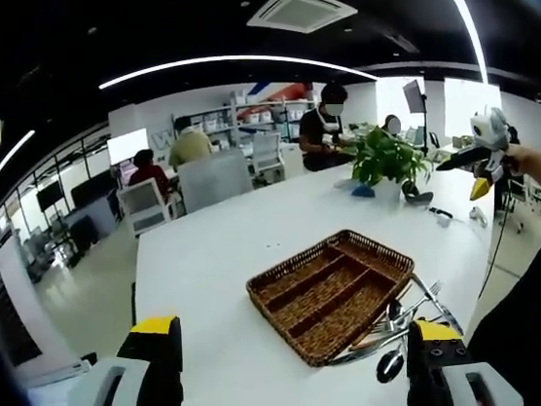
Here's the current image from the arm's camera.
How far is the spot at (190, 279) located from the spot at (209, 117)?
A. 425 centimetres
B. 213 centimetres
A
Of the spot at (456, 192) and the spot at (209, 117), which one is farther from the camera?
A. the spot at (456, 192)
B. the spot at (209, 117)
B
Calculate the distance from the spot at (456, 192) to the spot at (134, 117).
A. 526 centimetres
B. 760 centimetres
A
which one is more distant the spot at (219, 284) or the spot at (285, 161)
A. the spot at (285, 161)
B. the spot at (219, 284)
A
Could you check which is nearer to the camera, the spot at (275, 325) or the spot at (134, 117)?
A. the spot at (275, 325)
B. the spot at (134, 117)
A
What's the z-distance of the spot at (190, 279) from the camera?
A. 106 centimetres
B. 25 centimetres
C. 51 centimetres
C
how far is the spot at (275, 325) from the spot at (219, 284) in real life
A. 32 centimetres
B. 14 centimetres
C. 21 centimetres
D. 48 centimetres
C
